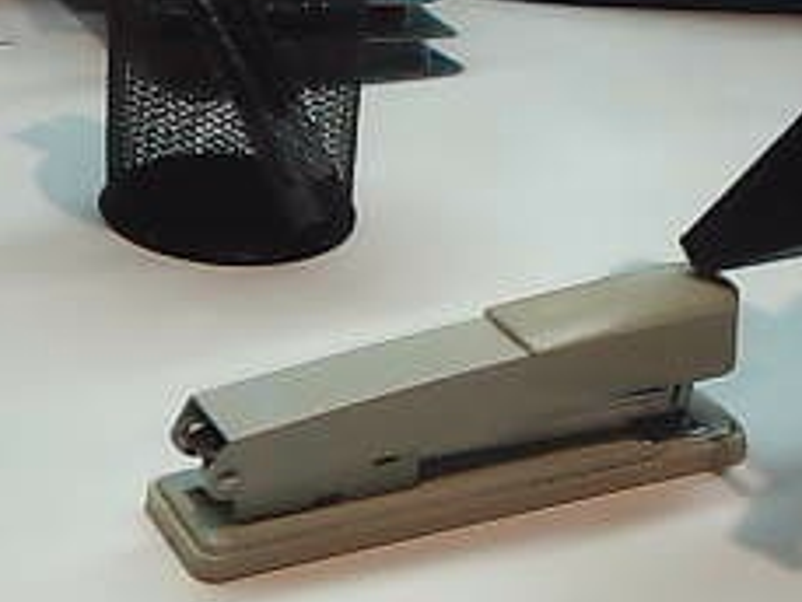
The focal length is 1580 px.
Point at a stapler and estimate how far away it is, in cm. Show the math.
Position in the image: (551, 400)
Edges: (151, 488), (732, 358)
Size in the image = sqrt((732 - 151)**2 + (488 - 358)**2) = 595 px
True size ~ 14.6 cm
Depth = focal length * true size / size in the image = 1580 * 14.6 / 595 = 38.8 cm
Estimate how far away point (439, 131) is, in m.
0.601
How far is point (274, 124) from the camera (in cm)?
47.2
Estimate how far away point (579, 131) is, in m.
0.616
